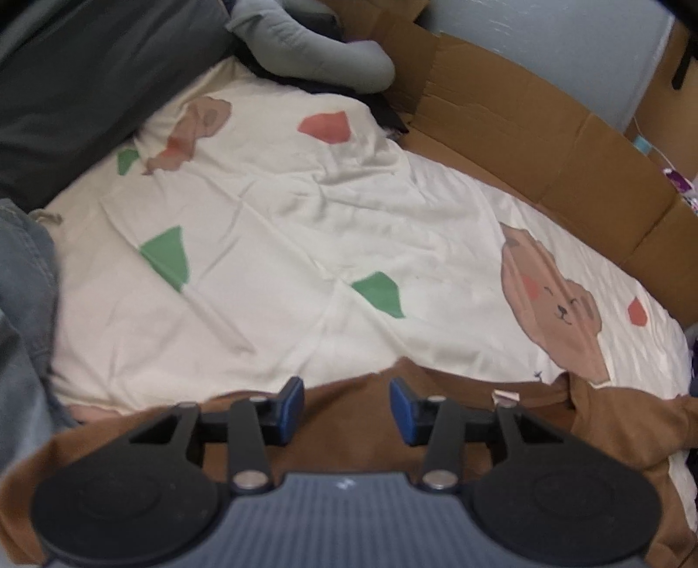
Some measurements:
**Can you tell how far the spot at pixel column 279, row 531 is from the camera?**
4.4 centimeters

**Give me the depth of the spot at pixel column 333, row 302.**
26.0 centimeters

**the depth at the cream bedsheet @ column 306, row 245?**
29.0 centimeters

**Depth ordering question: the spot at pixel column 430, row 161 in front of the spot at pixel column 603, row 415 relative to the camera? True or false?**
False

